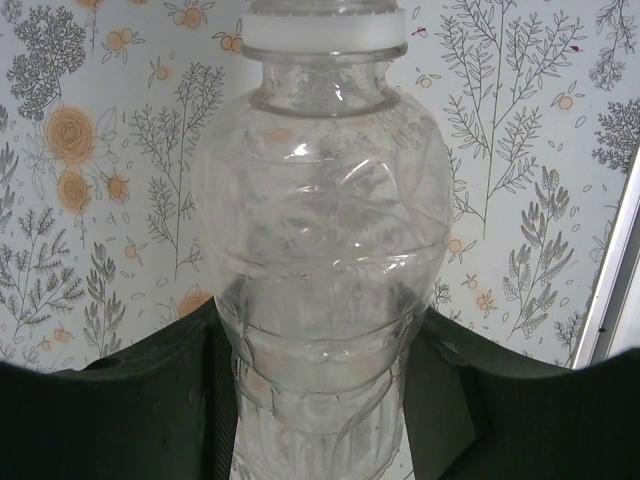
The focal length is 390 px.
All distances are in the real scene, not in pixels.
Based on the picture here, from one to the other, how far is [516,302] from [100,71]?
33.2 cm

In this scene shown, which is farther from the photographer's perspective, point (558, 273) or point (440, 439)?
point (558, 273)

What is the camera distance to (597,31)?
22.5cm

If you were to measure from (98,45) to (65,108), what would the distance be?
53mm

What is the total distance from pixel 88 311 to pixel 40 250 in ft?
0.205

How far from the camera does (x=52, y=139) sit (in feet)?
0.970

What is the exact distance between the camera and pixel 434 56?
0.793ft

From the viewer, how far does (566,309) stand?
0.821ft

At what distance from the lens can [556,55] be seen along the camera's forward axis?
0.230 m

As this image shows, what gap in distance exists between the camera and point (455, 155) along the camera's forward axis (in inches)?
9.76

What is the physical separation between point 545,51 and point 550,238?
0.113 m

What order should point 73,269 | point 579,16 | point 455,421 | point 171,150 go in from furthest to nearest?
point 73,269 → point 171,150 → point 579,16 → point 455,421

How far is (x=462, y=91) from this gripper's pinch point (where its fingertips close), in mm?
171

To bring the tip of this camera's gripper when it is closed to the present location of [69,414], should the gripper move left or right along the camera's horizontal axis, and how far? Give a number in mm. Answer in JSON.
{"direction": "left", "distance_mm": 33}

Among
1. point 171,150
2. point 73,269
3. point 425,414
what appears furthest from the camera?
point 73,269

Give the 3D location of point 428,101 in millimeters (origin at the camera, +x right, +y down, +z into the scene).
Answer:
(71, -88, 246)

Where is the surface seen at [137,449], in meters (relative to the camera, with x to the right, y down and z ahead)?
(-0.030, 0.035, 0.065)

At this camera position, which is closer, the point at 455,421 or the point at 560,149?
the point at 455,421

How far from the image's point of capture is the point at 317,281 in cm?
7.6

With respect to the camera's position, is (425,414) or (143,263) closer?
(425,414)

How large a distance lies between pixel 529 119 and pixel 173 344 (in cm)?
24.2

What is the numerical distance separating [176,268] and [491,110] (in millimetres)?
242

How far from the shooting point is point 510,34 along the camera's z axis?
0.233 metres

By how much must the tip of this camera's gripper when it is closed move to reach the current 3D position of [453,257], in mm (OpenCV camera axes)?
(89, -8, 108)

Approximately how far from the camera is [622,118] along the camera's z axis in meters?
0.229

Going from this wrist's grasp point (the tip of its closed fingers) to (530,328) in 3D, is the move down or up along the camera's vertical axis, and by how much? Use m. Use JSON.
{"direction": "down", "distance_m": 0.039}

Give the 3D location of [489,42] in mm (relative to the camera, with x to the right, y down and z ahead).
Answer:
(105, -120, 235)
